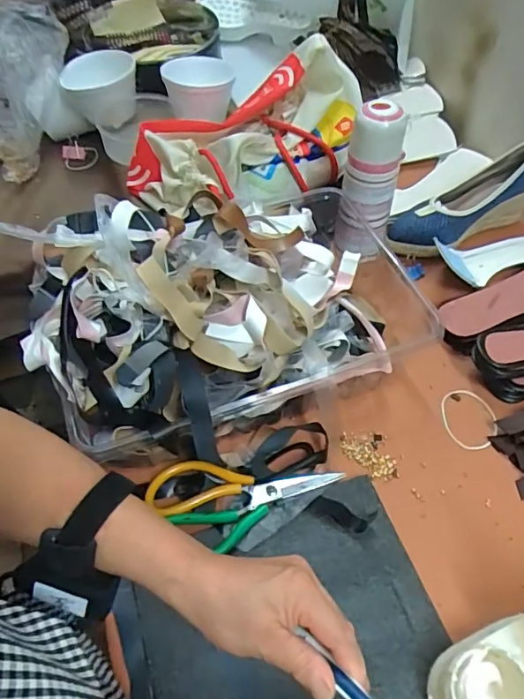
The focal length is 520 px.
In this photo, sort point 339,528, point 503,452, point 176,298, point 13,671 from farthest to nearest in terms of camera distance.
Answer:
point 503,452 > point 339,528 > point 176,298 > point 13,671

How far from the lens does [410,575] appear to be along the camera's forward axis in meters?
0.477

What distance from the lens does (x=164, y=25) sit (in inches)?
40.34

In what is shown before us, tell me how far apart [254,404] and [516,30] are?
0.624m

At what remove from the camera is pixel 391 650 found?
43.8 centimetres

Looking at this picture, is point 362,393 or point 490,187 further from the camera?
point 490,187

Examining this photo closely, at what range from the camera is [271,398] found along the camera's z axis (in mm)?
491

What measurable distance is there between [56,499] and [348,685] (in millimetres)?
217

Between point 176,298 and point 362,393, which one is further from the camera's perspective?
point 362,393

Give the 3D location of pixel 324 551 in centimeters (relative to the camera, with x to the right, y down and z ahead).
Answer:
(5.8, 18.8, 48.4)

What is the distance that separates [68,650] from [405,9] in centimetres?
95.6

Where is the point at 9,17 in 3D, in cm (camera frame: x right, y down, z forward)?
(-43.6, -57.3, 89.5)

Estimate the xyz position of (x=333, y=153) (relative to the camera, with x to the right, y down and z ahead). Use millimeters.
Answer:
(101, -276, 730)

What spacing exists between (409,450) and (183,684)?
306mm

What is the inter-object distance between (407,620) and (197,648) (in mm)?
183

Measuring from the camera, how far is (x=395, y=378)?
1.966 ft

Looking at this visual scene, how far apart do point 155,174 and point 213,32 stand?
1.385 ft

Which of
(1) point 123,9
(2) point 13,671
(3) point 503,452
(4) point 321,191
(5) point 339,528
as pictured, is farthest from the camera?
(1) point 123,9

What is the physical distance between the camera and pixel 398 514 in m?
0.517

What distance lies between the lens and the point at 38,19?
0.862 metres

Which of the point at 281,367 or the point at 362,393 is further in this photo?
the point at 362,393

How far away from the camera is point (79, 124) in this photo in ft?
3.043

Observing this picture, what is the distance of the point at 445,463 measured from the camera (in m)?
0.546
